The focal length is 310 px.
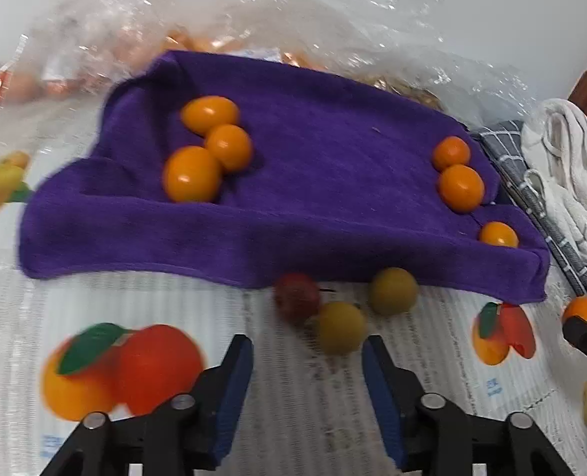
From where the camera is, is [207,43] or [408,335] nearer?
[408,335]

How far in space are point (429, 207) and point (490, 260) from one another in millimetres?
71

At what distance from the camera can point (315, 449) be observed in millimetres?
111

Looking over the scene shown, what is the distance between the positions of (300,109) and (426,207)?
148 millimetres

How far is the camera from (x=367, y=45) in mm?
298

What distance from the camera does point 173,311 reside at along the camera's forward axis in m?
0.136

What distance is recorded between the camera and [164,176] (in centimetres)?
15.5

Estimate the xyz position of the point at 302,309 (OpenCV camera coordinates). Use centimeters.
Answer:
(0.4, 3.3, 13.7)

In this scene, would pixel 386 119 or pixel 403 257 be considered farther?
pixel 386 119

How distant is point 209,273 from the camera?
0.478 ft

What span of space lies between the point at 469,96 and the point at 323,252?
0.346 m

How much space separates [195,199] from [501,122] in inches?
17.53

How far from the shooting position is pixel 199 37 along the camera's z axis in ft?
0.831

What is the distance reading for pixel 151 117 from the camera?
0.186 metres

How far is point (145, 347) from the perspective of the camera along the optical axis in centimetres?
12.1

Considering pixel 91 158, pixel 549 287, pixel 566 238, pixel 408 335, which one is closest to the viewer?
pixel 91 158

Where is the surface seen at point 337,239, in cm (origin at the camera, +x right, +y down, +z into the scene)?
(2.1, 0.1, 14.5)
